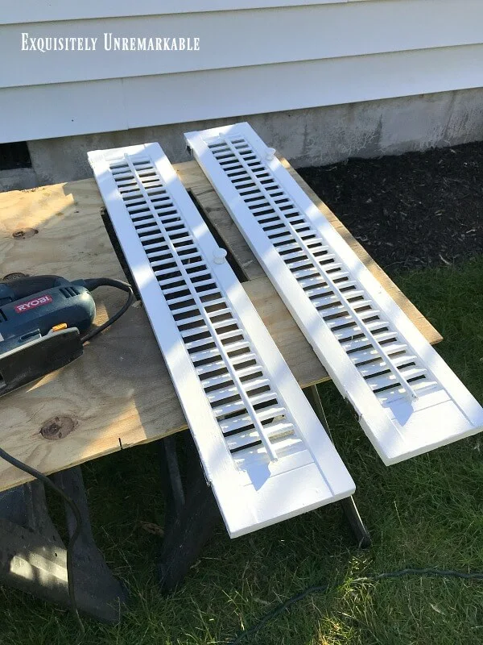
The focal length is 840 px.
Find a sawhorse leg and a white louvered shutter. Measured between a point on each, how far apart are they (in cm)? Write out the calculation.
Sawhorse leg: pixel (346, 501), depth ≈ 166.2 cm
White louvered shutter: pixel (217, 350), depth ≈ 130.1 cm
Offset in the image plane ≈ 39.8 cm
Depth offset = 166.2 - 130.1 = 36.1 cm
Distance = √(offset in the image plane² + depth offset²) = √(39.8² + 36.1²) = 53.7 cm
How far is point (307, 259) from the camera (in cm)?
146.4
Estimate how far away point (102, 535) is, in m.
1.72
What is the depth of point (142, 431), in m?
1.22
